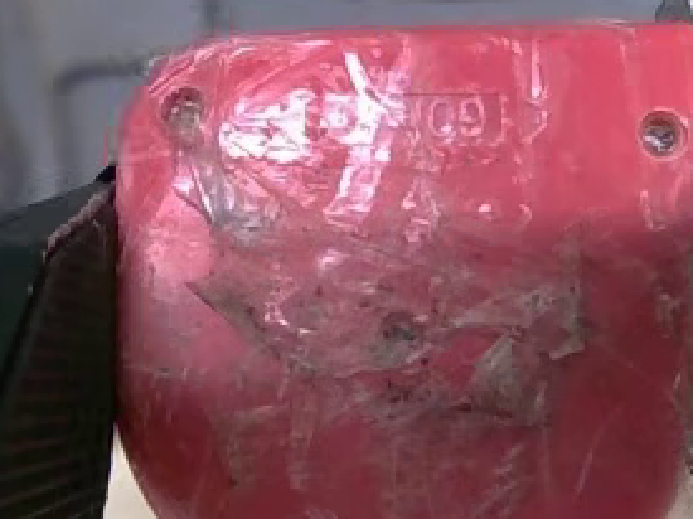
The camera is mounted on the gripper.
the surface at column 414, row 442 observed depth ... 9.1 cm
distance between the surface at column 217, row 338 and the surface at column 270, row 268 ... 0.8 cm
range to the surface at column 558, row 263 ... 9.1 cm
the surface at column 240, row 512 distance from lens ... 9.2 cm
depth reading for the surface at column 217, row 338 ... 9.1 cm
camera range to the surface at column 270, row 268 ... 9.1 cm
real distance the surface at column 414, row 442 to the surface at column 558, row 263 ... 2.1 cm
